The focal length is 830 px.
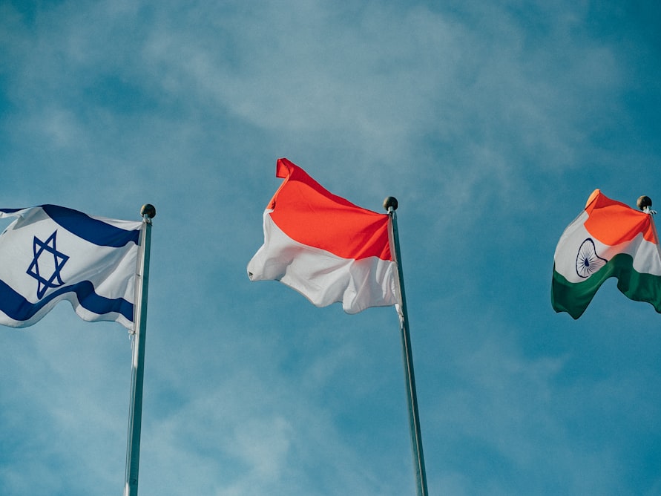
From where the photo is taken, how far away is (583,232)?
61.5 ft

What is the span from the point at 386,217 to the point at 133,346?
20.2 feet

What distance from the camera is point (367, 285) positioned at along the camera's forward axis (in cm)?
1709

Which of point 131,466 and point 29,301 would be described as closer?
point 131,466

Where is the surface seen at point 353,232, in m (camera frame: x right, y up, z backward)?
(0.49, 0.34, -17.84)

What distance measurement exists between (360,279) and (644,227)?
22.9 ft

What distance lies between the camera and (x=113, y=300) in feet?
53.6

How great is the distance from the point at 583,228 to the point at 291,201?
6.64m

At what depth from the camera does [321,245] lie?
57.7 ft

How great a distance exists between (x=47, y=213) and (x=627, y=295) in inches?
490

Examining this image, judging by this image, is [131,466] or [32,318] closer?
[131,466]

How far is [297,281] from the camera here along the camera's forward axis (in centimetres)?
1739

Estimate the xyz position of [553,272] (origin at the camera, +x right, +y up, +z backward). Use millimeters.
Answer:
(4891, -544, -18206)

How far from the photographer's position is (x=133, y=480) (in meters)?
12.9

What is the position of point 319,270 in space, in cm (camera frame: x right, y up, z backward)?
(-23, -47, -1739)

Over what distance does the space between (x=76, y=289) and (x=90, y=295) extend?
0.29 metres

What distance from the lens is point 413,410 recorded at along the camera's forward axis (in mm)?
14648

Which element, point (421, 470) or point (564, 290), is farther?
point (564, 290)

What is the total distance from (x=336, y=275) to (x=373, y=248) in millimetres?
1017

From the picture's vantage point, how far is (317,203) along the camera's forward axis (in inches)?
716

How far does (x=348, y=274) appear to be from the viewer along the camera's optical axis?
1720 centimetres
